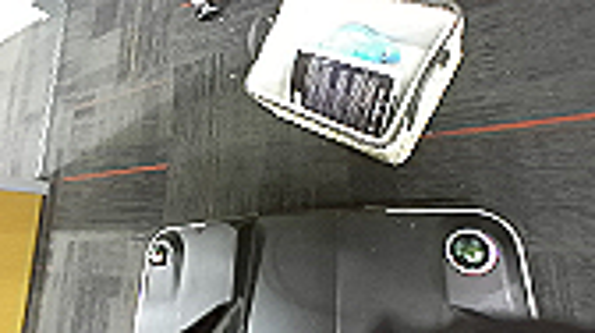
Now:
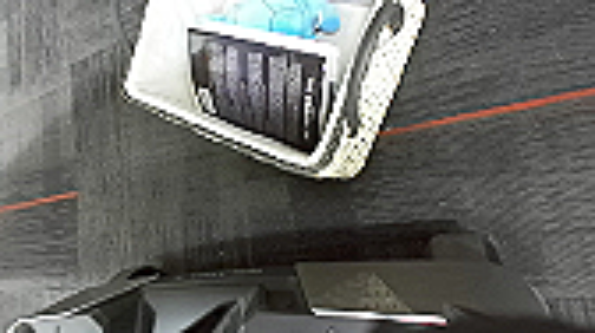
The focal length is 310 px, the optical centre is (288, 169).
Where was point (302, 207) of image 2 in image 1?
[358, 184]
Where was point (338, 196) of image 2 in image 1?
[387, 177]
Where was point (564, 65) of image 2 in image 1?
[555, 99]
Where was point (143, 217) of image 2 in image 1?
[225, 186]
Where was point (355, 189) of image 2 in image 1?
[401, 173]
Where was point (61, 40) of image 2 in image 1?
[169, 48]
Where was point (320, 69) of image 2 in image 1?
[390, 85]
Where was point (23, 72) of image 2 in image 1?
[131, 69]
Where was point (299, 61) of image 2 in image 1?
[375, 79]
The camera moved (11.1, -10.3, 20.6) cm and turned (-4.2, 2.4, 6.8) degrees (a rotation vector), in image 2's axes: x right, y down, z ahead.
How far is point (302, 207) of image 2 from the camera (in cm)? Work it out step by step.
Same point in image 1: (358, 184)
Lens distortion: small
With the camera's turn undone = (358, 184) rotated by (4.2, -2.4, -6.8) degrees = (344, 154)
Disparity in y = 154 - 207 = -53 px
Pixels from centre = 154 - 169 = -15 px
Depth = (focal length × move down - pixels from centre × move ahead) / disparity = (310 × (-10.3) - (-15) × 20.6) / (-53) = (-3193 - (-309)) / (-53) = -2884 / (-53) = 54.4 cm
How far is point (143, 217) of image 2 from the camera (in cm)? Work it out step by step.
Same point in image 1: (225, 186)
Lens distortion: small
With the camera's turn undone = (225, 186) rotated by (4.2, -2.4, -6.8) degrees = (213, 172)
Disparity in x = 213 - 143 = 70 px
Pixels from centre = 213 - 288 = -75 px
Depth = (focal length × move right - pixels from centre × move ahead) / disparity = (310 × 11.1 - (-75) × 20.6) / 70 = (3441 - (-1545)) / 70 = 4986 / 70 = 71.2 cm
